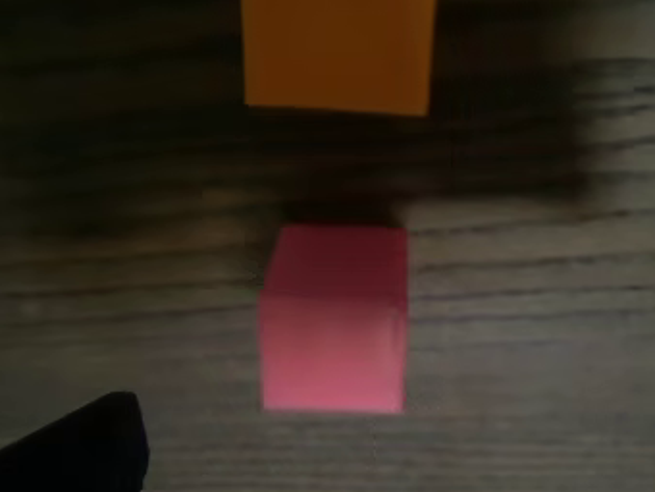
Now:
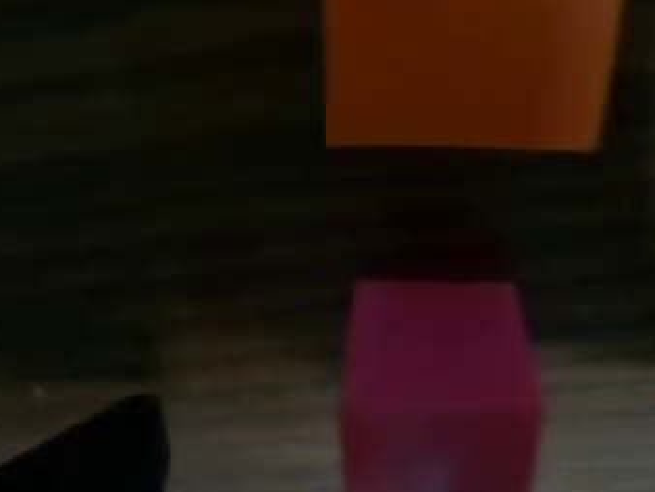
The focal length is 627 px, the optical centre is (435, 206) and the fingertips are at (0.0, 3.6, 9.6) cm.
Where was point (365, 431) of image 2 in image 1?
[276, 321]
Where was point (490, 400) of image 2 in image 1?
[368, 300]
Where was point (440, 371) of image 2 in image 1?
[335, 282]
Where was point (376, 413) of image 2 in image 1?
[286, 309]
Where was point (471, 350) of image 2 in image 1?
[361, 270]
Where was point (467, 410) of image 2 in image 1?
[351, 306]
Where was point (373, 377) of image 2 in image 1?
[285, 285]
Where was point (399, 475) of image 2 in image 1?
[303, 358]
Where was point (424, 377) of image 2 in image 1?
[323, 285]
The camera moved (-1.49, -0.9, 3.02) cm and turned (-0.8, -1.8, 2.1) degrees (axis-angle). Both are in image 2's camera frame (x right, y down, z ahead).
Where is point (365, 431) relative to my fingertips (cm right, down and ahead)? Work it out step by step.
Same point in image 1: (276, 321)
Lens distortion: small
Corrected for the turn = (276, 321) rotated by (0.8, 1.8, -2.1) degrees = (301, 316)
Disparity in y = 316 - 431 = -115 px
Pixels from centre = 316 - 206 = 110 px
Depth = (focal length * move down - pixels from centre * move ahead) / disparity = (627 * (-0.9) - 110 * 3.02) / (-115) = (-564.3 - 332.2) / (-115) = -896.5 / (-115) = 7.8 cm
Right of the camera = (x - centre x) * depth / focal length = (365 - 435) * 7.8 / 627 = -0.9 cm
Down from the camera = (y - centre y) * depth / focal length = (431 - 206) * 7.8 / 627 = 2.8 cm
From the fingertips = (right, down, depth) - fingertips = (-0.9, 2.8, 7.8) - (0.0, 3.6, 9.6) = (-0.9, -0.8, -1.8) cm
Between the fingers? maybe
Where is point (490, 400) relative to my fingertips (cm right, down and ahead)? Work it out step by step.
Same point in image 1: (368, 300)
Lens distortion: small
Corrected for the turn = (368, 300) rotated by (0.8, 1.8, -2.1) degrees = (391, 293)
Disparity in y = 293 - 400 = -107 px
Pixels from centre = 293 - 206 = 87 px
Depth = (focal length * move down - pixels from centre * move ahead) / disparity = (627 * (-0.9) - 87 * 3.02) / (-107) = (-564.3 - 262.74) / (-107) = -827.04 / (-107) = 7.7 cm
Right of the camera = (x - centre x) * depth / focal length = (490 - 435) * 7.7 / 627 = 0.7 cm
Down from the camera = (y - centre y) * depth / focal length = (400 - 206) * 7.7 / 627 = 2.4 cm
From the fingertips = (right, down, depth) - fingertips = (0.7, 2.4, 7.7) - (0.0, 3.6, 9.6) = (0.7, -1.2, -1.9) cm
Between the fingers? no
